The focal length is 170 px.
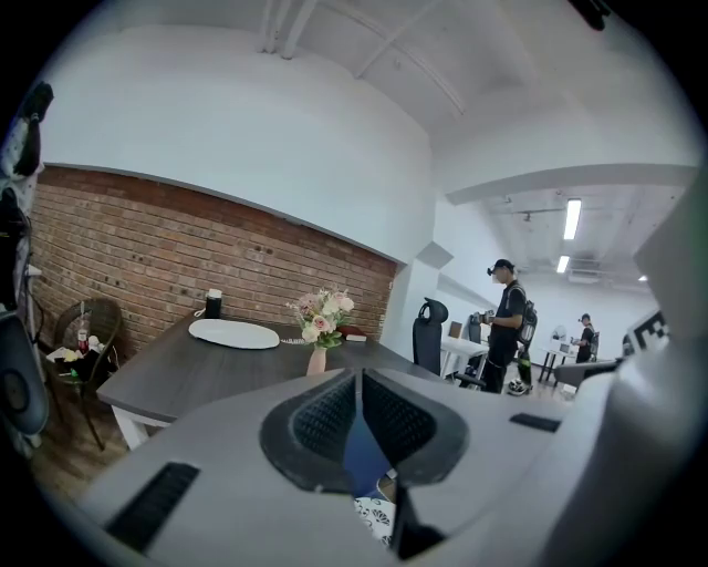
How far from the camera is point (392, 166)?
48.08 inches

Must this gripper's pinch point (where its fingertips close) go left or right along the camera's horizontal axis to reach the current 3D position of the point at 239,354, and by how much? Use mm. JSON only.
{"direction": "left", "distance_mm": 445}

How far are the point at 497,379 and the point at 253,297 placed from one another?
2234 mm

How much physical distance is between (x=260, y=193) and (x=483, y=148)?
1.763m

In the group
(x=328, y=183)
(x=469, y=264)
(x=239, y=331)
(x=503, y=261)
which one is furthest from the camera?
(x=469, y=264)

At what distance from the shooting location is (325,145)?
36.36 inches

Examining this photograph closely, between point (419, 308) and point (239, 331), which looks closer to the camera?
point (239, 331)

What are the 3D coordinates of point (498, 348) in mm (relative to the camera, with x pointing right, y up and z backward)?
(1407, -634, -1288)

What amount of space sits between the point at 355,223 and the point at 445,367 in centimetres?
240.4

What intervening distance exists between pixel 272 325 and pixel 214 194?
860 millimetres

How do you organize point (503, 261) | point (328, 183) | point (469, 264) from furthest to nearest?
point (469, 264)
point (503, 261)
point (328, 183)

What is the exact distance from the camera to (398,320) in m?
1.368

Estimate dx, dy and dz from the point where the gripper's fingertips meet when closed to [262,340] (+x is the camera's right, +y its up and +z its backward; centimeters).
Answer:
(-44.0, -21.1, -58.9)

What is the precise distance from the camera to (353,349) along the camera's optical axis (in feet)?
3.059

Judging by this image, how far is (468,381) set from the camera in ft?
3.355

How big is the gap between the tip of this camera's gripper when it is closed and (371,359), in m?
0.808

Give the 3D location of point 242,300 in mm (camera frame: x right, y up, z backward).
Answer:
(-695, -103, -915)

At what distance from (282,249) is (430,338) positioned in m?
1.141

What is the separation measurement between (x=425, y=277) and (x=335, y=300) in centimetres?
123.5

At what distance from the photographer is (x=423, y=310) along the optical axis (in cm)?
109.8

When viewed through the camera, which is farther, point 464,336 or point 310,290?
point 464,336

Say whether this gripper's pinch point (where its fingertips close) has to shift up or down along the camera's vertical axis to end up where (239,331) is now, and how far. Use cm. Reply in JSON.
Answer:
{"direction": "down", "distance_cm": 17.9}

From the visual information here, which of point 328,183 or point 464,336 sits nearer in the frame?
point 328,183

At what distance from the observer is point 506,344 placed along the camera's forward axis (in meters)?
1.215

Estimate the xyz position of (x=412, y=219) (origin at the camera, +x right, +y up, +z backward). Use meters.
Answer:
(0.496, 0.563, -1.369)

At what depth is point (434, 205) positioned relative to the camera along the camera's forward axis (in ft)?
4.173

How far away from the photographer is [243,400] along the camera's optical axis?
0.203ft
